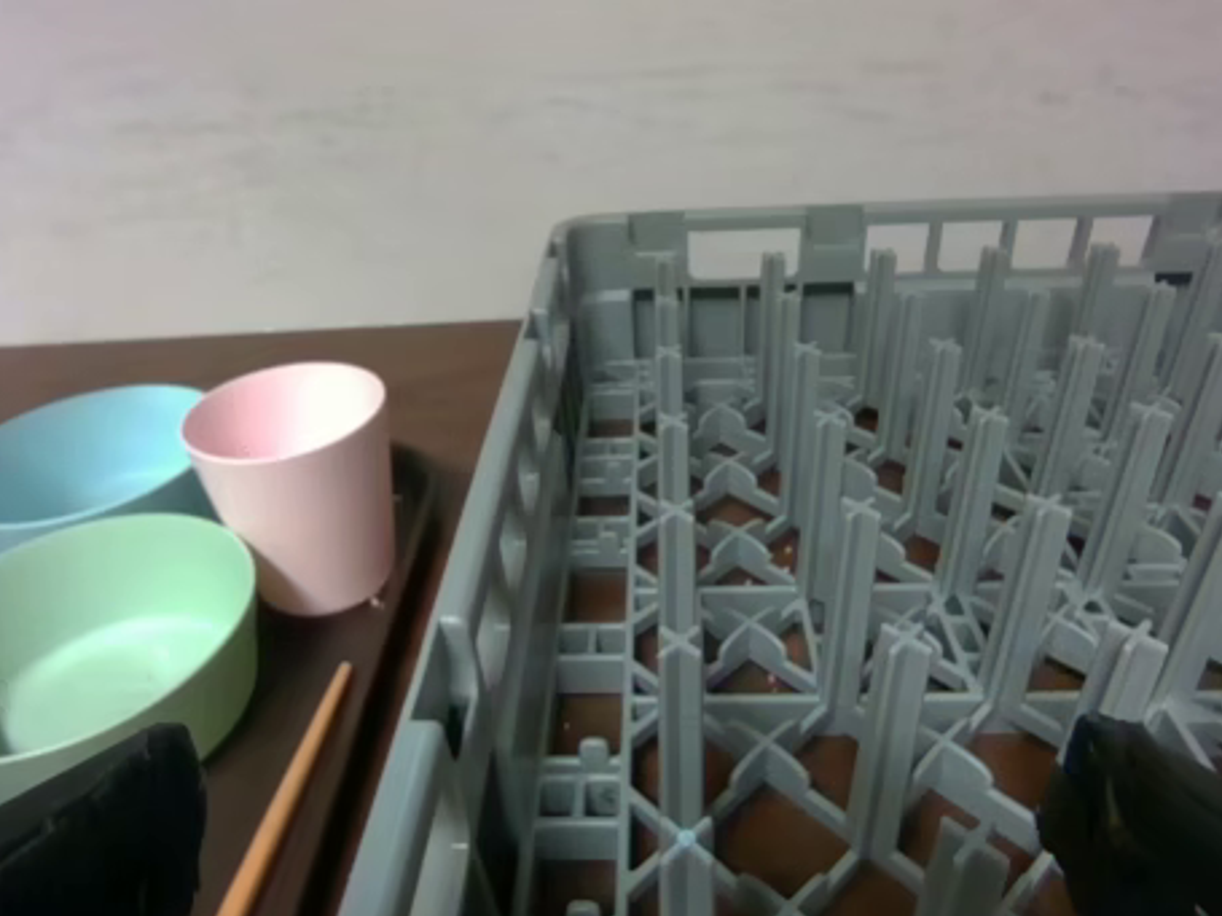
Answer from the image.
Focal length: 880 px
Between the chopstick and the pink cup, the one more in the foreground is the chopstick.
Between the light blue bowl near [87, 460] and the mint green bowl near [87, 643], the one more in the foreground is the mint green bowl.
The real-world length of the pink cup comes to approximately 10.0 centimetres.
